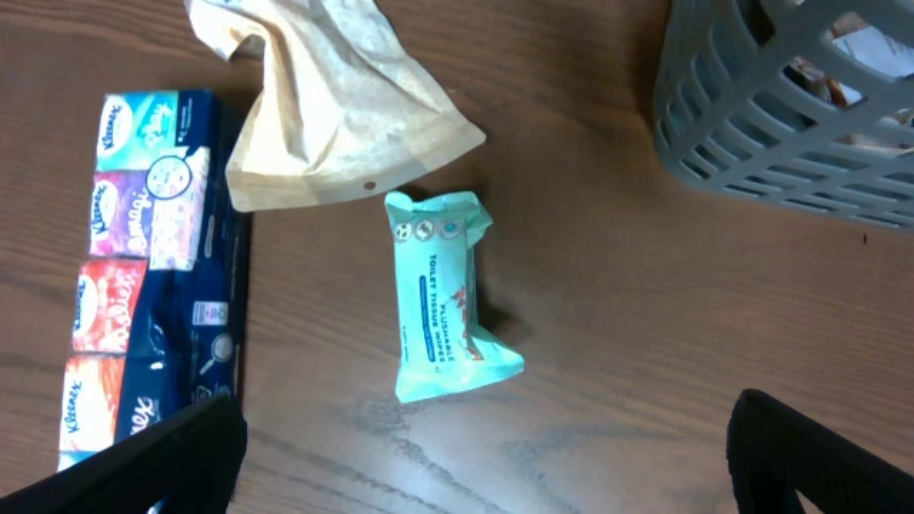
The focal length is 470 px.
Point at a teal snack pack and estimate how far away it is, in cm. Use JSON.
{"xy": [454, 359], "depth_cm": 25.7}
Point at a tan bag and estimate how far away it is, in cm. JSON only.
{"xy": [357, 126], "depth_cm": 29.4}
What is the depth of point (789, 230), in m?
0.295
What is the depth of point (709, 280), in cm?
29.6
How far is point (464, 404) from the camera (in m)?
0.300
